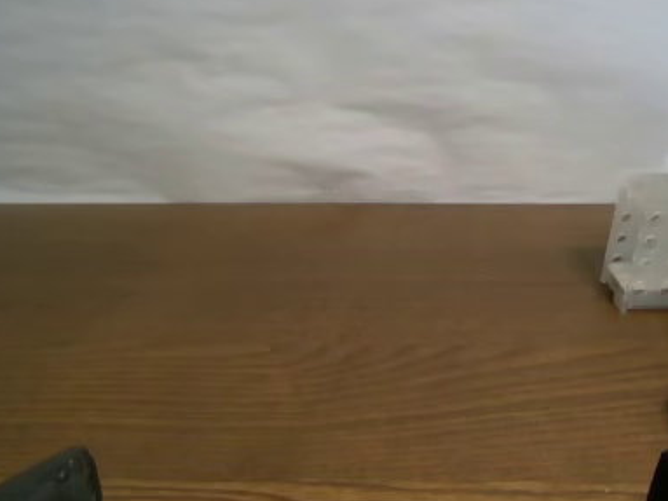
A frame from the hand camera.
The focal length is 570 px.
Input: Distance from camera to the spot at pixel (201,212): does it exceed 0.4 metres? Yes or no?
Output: Yes
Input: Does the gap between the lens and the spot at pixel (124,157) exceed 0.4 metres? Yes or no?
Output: Yes
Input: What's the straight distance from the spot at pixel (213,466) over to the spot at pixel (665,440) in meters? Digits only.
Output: 0.264
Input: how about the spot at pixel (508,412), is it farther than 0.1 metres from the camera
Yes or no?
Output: Yes
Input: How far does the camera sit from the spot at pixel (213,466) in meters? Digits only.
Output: 0.321
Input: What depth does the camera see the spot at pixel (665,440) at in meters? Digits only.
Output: 0.315
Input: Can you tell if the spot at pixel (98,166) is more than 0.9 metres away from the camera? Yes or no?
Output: No
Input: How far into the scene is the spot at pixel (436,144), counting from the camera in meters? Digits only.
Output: 0.612
